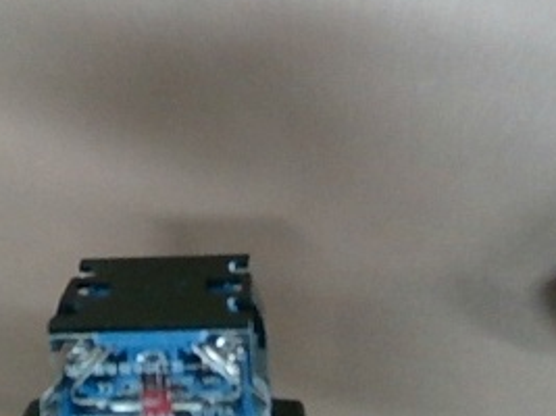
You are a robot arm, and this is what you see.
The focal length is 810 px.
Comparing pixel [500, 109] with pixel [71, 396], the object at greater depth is pixel [500, 109].
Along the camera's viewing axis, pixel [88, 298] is 13.5 cm out.
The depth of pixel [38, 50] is 19.5 cm.
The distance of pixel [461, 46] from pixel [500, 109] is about 1.8 cm.
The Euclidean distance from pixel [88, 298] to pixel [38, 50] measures 8.6 cm.
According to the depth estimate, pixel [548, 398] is 22.1 cm from the camera.
